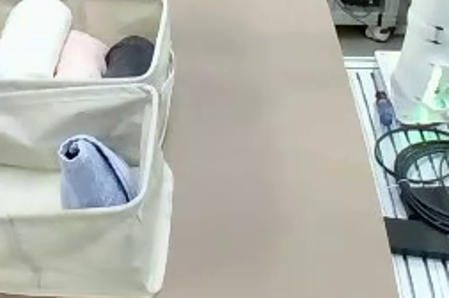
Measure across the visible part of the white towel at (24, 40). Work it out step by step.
True size ~ 8.7 cm
Edges: (1, 32), (60, 53)
Apparent size = sqrt((60 - 1)**2 + (53 - 32)**2) = 63 px
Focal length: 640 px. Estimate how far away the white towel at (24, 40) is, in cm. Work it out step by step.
Depth = focal length * true size / apparent size = 640 * 8.7 / 63 = 88.4 cm
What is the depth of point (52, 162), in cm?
82.9
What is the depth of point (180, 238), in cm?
74.9
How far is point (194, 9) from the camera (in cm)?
116.0
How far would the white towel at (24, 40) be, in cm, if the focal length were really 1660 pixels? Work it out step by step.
Depth = focal length * true size / apparent size = 1660 * 8.7 / 63 = 229.2 cm
